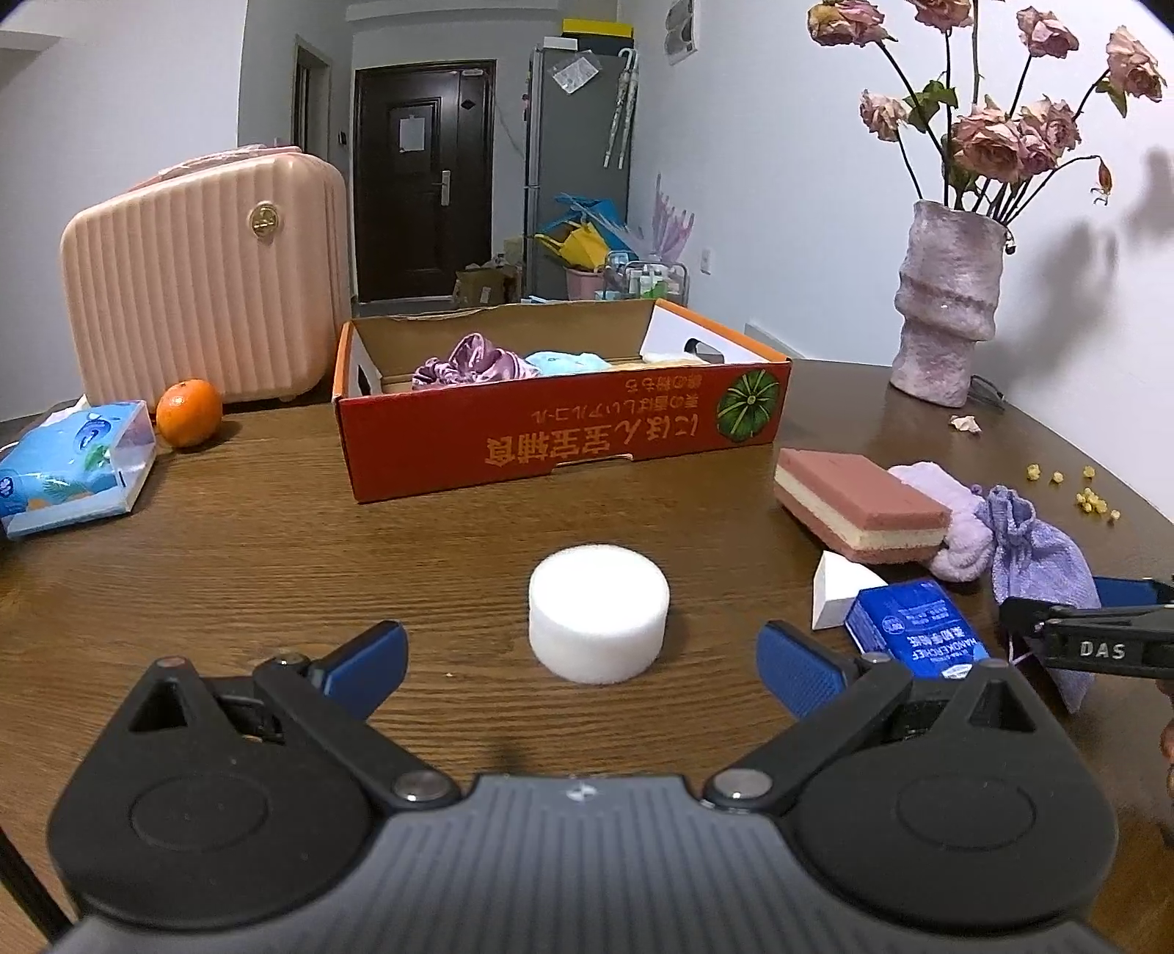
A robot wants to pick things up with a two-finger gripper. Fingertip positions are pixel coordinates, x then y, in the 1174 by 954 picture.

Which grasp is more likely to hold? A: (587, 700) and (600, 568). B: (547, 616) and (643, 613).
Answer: A

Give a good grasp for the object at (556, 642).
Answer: [[507, 619], [685, 633]]

